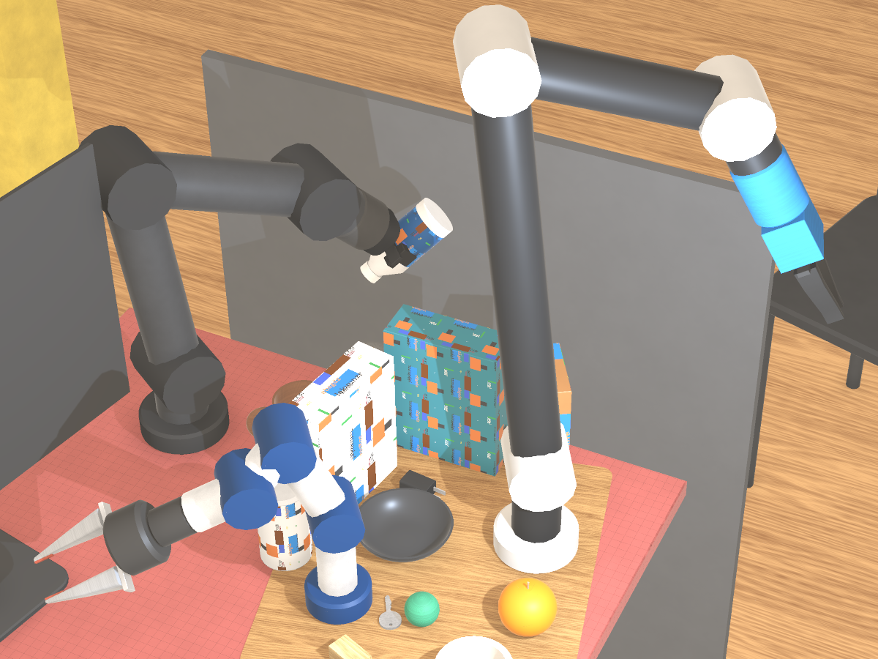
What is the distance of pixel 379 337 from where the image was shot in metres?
2.996

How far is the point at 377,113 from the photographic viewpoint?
272.7cm

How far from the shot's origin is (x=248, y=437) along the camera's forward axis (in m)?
2.575

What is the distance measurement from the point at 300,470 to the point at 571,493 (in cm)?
35.4

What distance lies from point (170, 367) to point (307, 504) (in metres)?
0.365

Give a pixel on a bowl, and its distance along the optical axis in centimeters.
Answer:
(405, 524), 243.6 centimeters

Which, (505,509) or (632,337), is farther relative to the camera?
(632,337)

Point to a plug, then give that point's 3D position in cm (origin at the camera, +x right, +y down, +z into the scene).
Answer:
(419,482), at (-2.5, 19.9, 247.0)

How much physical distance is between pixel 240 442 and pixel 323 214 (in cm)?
34.5

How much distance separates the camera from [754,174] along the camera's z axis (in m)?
2.083

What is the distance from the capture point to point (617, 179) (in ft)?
8.543

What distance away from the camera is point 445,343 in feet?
7.921

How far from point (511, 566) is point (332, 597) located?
0.767 feet

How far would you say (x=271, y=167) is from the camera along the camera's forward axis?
2.412 meters

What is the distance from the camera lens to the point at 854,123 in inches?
180.93

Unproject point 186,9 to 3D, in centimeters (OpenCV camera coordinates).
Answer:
(-67.4, -85.3, 506.3)

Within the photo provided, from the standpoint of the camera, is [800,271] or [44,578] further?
[44,578]

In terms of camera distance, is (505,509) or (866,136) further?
(866,136)

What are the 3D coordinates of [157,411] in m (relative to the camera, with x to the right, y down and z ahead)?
(-0.380, 0.111, 2.562)
